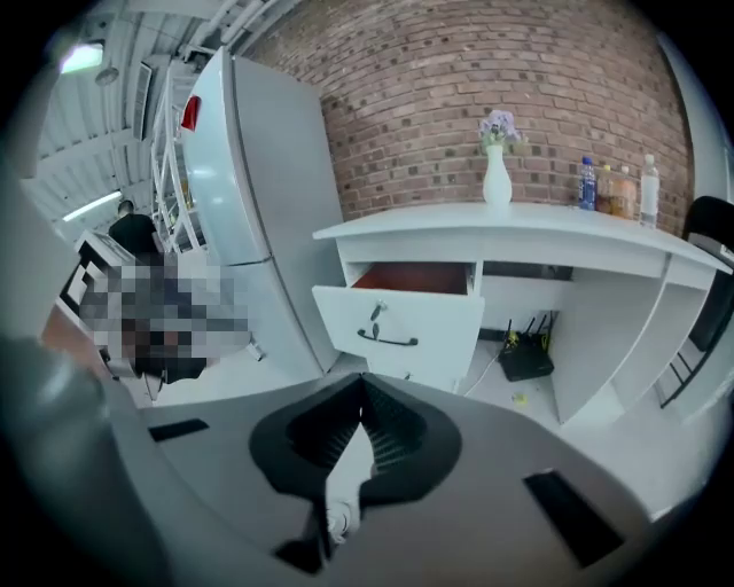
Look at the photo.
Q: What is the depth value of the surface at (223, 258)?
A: 66.4 cm from the camera.
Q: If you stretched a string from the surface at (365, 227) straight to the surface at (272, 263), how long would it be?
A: Straight line: 40.8 cm.
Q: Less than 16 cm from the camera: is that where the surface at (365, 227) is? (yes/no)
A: No.
